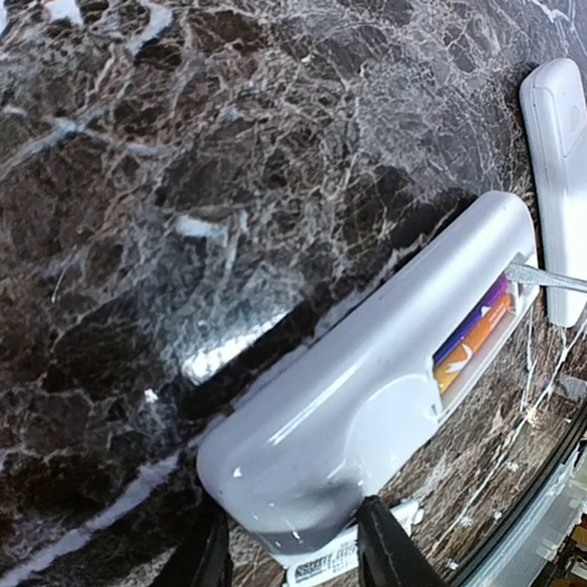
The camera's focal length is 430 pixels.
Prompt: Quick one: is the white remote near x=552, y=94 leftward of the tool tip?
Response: nope

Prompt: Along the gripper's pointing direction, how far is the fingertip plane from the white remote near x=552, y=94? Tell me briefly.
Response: Roughly 3.5 in.

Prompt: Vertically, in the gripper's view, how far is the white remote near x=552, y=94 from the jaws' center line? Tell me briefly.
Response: Should be 4.1 in up.

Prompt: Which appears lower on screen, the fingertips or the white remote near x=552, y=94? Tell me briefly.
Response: In the photo, the fingertips appear lower than the white remote near x=552, y=94.

